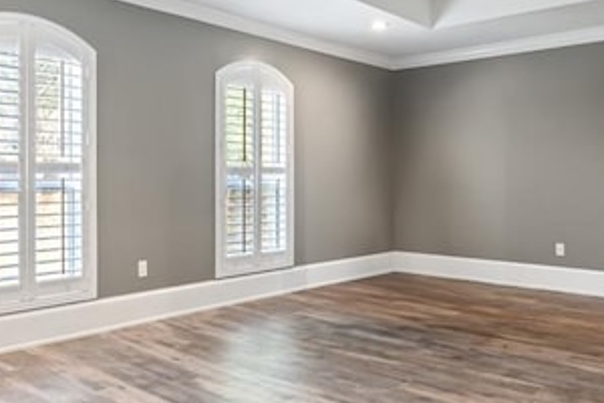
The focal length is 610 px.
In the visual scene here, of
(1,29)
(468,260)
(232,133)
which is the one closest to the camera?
(1,29)

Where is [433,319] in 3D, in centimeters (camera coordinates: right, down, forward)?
(107, 96, 511)

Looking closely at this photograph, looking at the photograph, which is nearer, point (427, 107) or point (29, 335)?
point (29, 335)

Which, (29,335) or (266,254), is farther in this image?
(266,254)

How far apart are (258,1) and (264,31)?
82 centimetres

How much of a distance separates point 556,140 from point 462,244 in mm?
1554

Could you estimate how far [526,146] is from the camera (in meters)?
6.61

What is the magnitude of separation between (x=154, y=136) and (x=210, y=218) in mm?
939

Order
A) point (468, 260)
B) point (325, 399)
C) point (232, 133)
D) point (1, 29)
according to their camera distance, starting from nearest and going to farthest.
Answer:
point (325, 399) → point (1, 29) → point (232, 133) → point (468, 260)

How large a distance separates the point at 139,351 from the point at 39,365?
0.64 meters

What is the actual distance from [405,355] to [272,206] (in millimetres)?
2435

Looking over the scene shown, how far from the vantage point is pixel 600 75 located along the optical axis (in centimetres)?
611

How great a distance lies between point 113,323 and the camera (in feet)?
15.4

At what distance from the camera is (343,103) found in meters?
6.92

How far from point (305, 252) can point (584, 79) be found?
333 cm

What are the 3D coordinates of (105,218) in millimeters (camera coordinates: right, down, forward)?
(-1525, 125, 4660)

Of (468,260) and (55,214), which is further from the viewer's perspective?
(468,260)

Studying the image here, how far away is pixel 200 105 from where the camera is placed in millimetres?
5357

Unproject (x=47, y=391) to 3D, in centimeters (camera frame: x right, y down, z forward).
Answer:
(-139, 103, 331)

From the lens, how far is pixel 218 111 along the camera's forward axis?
216 inches

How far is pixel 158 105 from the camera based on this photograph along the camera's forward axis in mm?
5010

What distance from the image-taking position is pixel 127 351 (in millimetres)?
4102

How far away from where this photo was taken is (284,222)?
6239mm
